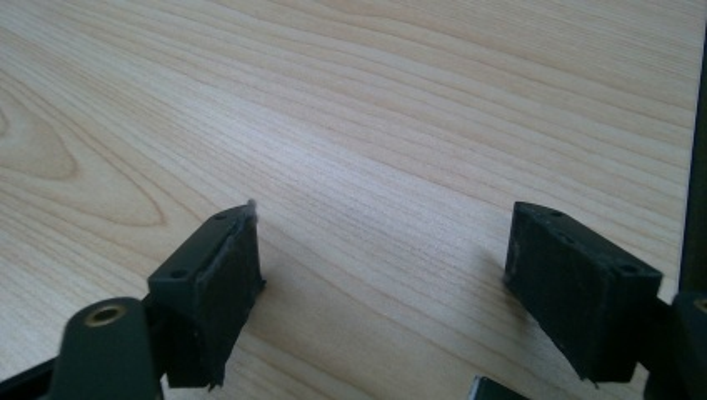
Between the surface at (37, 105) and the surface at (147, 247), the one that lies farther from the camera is the surface at (37, 105).
